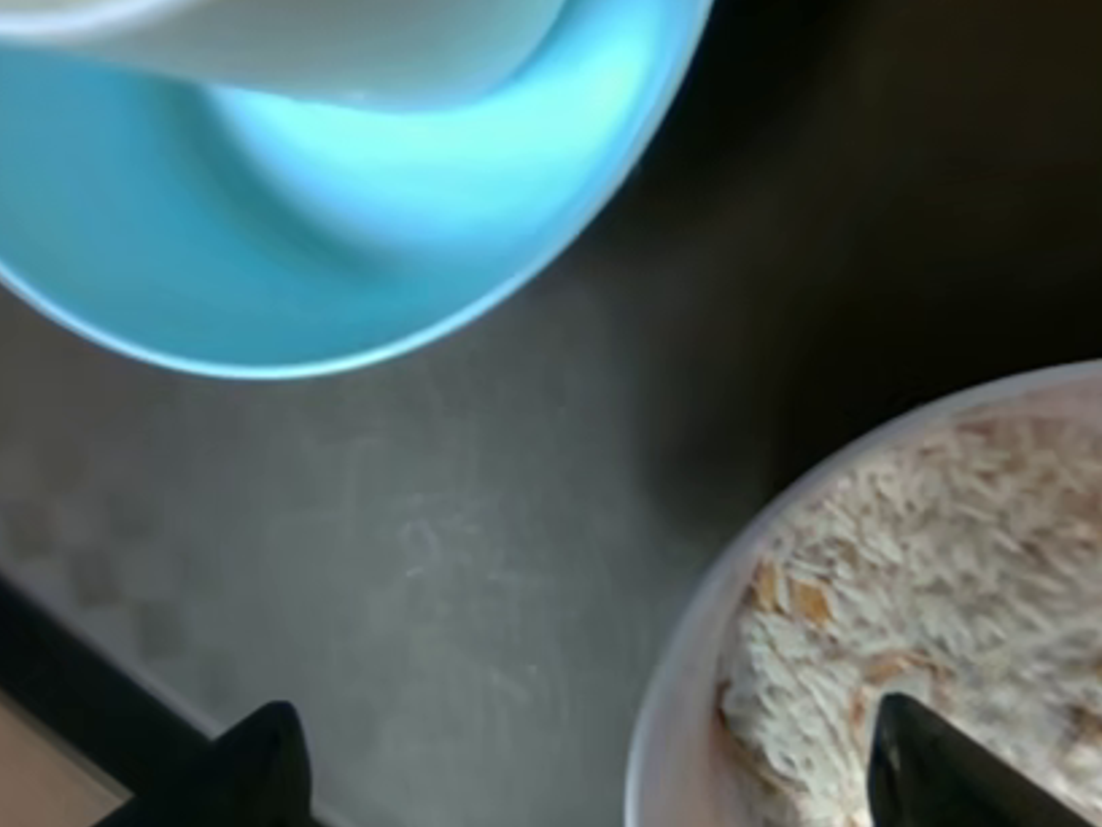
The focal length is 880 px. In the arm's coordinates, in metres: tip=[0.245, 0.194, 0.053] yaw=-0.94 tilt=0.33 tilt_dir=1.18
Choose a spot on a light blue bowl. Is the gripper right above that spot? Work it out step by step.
Light blue bowl: pixel (260, 235)
Where the gripper would land: (638, 595)
Offset right in the image: about -0.063 m
Offset up in the image: about 0.063 m
Image right, in the arm's axes = (cos(yaw), sin(yaw)) = (cos(-0.94), sin(-0.94)) = (0.590, -0.808)
Image up, in the arm's axes = (-sin(yaw), cos(yaw)) = (0.808, 0.590)
Move = offset right * image right + offset up * image up = -0.063 * (0.590, -0.808) + 0.063 * (0.808, 0.590) = (0.014, 0.088) m
New position = tip + move = (0.245, 0.194) + (0.014, 0.088) = (0.259, 0.282) m
Distance to move = sqrt(0.014^2 + 0.088^2) = 0.089 m
Lined up (within 0.02 m)? 0.089 >= 0.02, so no
